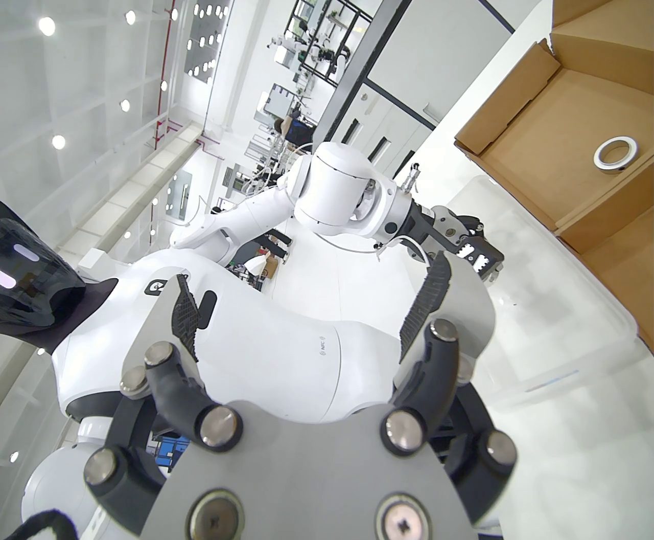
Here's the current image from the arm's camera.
**Depth of the spot at pixel (557, 304) from the viewer?**
about 0.30 m

**Do you think the spot at pixel (277, 428) or the spot at pixel (99, 410) is closer to the camera?**
the spot at pixel (277, 428)

**I'm trying to figure out if the spot at pixel (113, 249) or the spot at pixel (80, 60) is closer to the camera. Which?**
the spot at pixel (80, 60)

